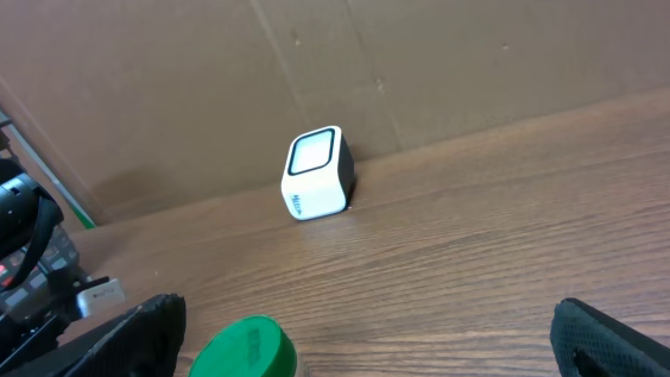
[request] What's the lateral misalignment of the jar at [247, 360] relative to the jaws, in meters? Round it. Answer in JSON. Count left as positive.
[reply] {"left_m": 0.08}
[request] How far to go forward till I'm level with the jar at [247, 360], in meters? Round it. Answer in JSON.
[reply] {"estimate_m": 0.10}
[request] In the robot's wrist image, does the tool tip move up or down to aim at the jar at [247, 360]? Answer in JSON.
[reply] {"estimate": "down"}
